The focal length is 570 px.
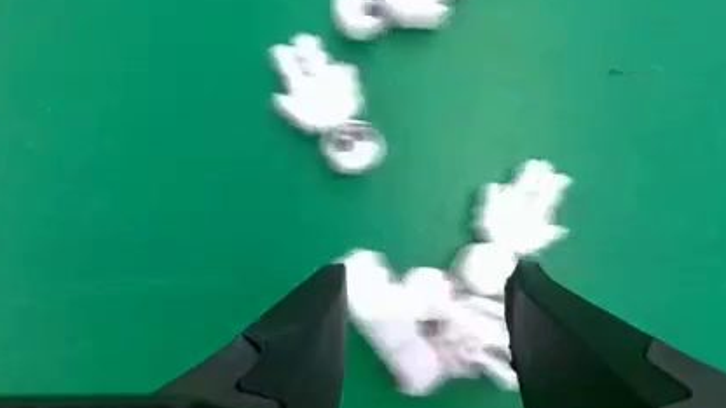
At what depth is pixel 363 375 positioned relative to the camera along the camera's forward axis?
129 millimetres

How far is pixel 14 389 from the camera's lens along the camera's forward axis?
12.2 centimetres

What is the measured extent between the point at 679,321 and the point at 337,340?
93 mm

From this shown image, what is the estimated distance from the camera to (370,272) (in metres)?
0.129

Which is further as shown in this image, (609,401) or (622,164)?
(622,164)

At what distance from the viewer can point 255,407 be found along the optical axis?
0.185 ft

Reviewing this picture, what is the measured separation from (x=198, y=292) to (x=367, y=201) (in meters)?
0.043

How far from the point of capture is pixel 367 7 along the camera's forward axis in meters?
0.137

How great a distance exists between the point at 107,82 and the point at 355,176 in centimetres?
6.2

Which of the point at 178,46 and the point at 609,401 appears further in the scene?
the point at 178,46

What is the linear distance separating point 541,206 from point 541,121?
2.2 centimetres

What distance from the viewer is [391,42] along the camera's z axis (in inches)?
5.48

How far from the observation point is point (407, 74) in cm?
13.8

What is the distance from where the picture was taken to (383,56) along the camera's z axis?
0.138 metres

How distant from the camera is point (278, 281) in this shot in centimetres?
13.0

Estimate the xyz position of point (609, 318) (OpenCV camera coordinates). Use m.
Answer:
(0.035, 0.016, 0.080)

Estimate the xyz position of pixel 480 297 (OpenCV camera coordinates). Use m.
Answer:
(0.027, 0.021, 0.130)

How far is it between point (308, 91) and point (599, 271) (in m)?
0.082

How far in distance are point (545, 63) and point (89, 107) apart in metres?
0.111

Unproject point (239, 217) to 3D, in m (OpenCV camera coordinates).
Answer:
(-0.028, 0.003, 0.131)

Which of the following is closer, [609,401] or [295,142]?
[609,401]
